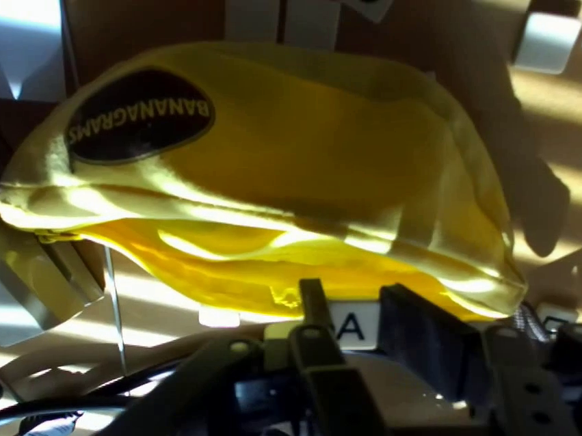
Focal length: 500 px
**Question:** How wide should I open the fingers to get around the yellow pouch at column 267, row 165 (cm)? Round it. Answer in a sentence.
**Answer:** The real width of the yellow pouch at column 267, row 165 is roughly 11 centimeters.

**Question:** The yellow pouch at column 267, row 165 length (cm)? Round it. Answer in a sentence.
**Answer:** Tip to tip, the yellow pouch at column 267, row 165 measures about 18 centimeters.

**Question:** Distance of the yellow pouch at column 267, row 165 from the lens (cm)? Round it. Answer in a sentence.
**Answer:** Measured from the camera, the yellow pouch at column 267, row 165 is 16 centimeters away.

